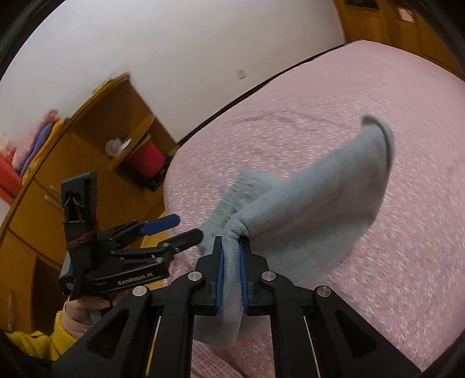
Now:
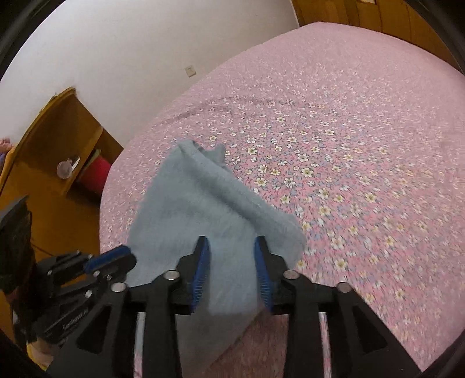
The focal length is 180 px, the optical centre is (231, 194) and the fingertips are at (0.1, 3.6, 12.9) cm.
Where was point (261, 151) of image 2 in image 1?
[318, 158]
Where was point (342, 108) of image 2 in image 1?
[375, 134]
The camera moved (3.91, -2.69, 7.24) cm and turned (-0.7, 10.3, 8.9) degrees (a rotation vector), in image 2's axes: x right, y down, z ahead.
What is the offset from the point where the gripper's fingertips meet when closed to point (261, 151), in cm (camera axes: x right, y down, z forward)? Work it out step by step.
Same point in image 1: (318, 158)
Lens distortion: too large to triangulate
Depth by eye ≈ 17.8 cm
Right of the camera ≈ 3.1 cm
Down from the camera ≈ -4.4 cm
Offset = (right, down, depth) − fingertips = (3.1, -4.4, 17.8) − (0.1, 3.6, 12.9) = (3.0, -8.0, 4.9) cm
If I closed now, would that point be between the fingertips? no
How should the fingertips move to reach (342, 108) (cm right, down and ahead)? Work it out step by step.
Same point in image 1: (375, 134)
Lens distortion: too large to triangulate
Depth by eye ≈ 17.4 cm
Right of the camera ≈ 13.9 cm
Down from the camera ≈ -10.8 cm
Offset = (right, down, depth) − fingertips = (13.9, -10.8, 17.4) − (0.1, 3.6, 12.9) = (13.8, -14.4, 4.5) cm
If I closed now, would that point be between the fingertips? no
